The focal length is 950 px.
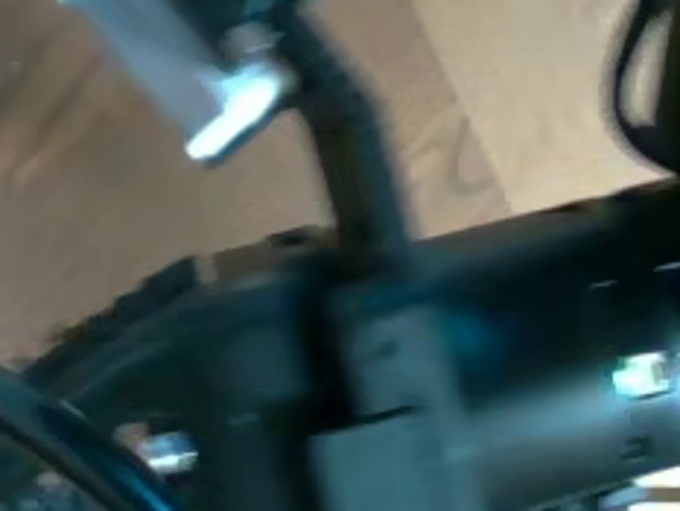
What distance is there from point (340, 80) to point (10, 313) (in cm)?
28.9

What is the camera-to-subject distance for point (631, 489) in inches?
6.97

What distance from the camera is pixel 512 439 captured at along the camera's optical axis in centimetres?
15.9

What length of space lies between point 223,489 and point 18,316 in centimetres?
29.8

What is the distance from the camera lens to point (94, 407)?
136mm

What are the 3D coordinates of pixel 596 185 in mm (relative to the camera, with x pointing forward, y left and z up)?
(870, -232, 63)

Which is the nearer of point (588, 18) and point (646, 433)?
point (646, 433)

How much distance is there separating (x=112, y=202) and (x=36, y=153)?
4.8 centimetres

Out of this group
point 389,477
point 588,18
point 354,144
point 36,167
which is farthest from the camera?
point 588,18

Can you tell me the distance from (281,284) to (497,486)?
5.4cm

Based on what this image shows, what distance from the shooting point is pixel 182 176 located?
522 mm

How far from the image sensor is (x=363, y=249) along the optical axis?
0.507 feet

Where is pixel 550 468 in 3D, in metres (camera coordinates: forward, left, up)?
(0.162, -0.036, -0.037)

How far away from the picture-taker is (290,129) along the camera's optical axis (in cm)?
62.7

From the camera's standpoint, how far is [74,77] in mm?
474

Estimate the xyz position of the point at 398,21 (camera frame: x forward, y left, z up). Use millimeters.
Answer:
(814, -49, 196)

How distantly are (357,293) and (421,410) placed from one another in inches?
0.75

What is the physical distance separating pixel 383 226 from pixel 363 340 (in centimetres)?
2.8

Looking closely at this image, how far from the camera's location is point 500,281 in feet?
0.54

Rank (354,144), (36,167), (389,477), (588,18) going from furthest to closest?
1. (588,18)
2. (36,167)
3. (354,144)
4. (389,477)

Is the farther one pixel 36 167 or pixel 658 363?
pixel 36 167

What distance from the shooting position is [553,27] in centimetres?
82.0
